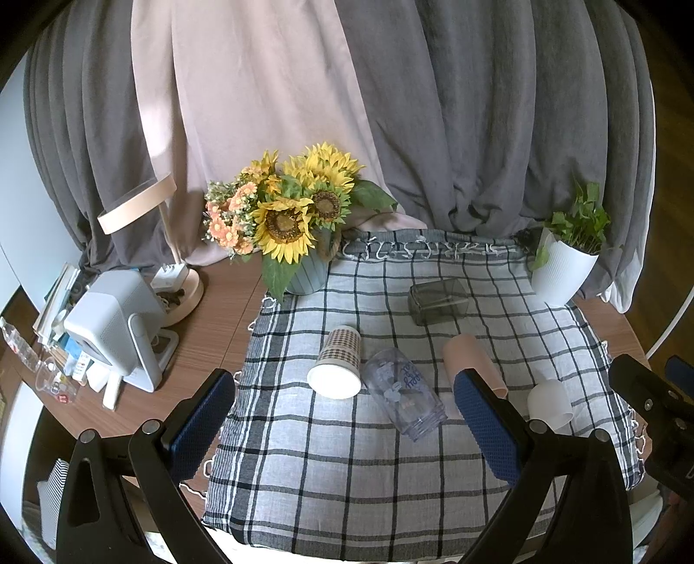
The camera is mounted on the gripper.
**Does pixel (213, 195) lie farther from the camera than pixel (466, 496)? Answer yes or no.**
Yes.

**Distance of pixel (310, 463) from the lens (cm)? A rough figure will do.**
Approximately 30 cm.

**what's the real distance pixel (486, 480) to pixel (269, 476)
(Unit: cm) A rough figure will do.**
Approximately 29 cm.

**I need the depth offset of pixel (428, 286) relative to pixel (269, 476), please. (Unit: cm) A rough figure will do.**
Approximately 18 cm.

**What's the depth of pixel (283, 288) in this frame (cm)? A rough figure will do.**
Approximately 38 cm.

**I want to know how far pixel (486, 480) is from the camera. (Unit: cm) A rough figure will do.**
Approximately 25 cm.

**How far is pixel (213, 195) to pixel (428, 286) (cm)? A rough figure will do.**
Approximately 38 cm.

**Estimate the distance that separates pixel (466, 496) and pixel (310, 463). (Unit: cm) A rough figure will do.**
Approximately 21 cm.

